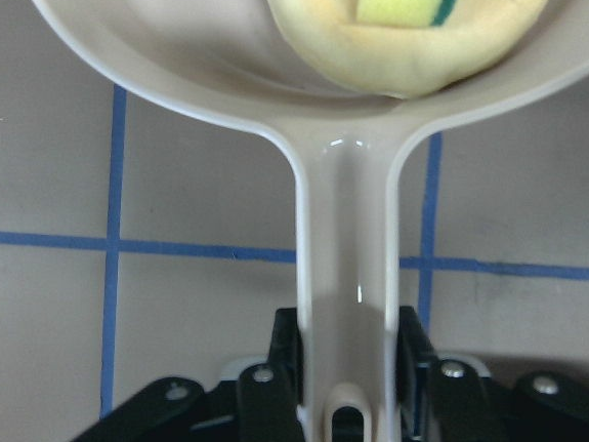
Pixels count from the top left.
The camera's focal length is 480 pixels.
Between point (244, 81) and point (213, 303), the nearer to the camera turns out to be point (244, 81).
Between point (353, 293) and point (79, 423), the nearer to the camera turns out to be point (353, 293).
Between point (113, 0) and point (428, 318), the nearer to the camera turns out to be point (113, 0).
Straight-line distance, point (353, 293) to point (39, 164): 30.8 cm.
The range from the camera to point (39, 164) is 36.8 cm.
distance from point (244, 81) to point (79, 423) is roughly 31.3 cm
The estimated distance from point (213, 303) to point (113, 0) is 23.7 cm.
